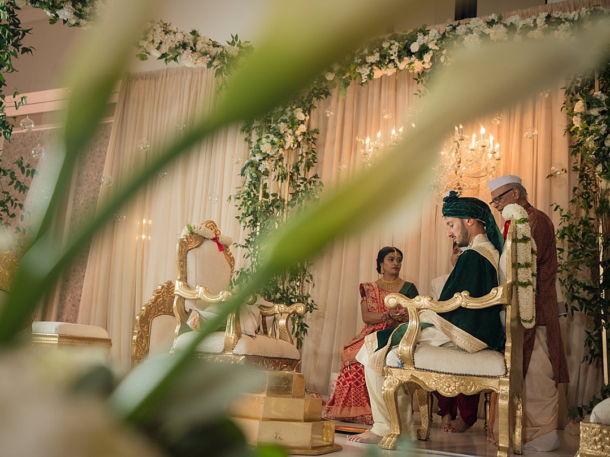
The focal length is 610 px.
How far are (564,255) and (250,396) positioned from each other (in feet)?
12.9

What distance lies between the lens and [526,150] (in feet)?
19.9

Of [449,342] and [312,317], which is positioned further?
[312,317]

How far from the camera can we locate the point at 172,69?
26.3 feet

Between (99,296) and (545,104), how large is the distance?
555 cm

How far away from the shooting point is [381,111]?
681 centimetres

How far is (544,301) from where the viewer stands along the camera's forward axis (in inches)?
156

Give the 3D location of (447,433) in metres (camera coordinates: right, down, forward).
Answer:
(1.11, 1.61, 4.78)

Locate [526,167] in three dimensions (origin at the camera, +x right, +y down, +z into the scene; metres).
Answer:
(2.18, -0.60, 6.02)

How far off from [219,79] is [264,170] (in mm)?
1851

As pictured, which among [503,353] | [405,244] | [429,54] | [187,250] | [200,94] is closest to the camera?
[503,353]

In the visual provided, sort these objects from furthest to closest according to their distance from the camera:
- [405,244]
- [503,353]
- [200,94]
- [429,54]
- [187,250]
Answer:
[200,94]
[405,244]
[429,54]
[187,250]
[503,353]

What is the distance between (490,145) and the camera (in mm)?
5408

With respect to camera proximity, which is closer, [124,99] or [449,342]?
[449,342]

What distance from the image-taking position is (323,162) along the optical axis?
7.00 metres

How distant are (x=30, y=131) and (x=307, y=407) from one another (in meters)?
6.69

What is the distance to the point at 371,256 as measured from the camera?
6.57 m

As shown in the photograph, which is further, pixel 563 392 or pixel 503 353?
pixel 563 392

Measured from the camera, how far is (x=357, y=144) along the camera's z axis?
271 inches

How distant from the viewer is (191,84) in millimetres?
7901

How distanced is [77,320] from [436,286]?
15.1ft

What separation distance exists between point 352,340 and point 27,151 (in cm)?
552

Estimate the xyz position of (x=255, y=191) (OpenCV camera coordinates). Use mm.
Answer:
(-493, -364, 6008)
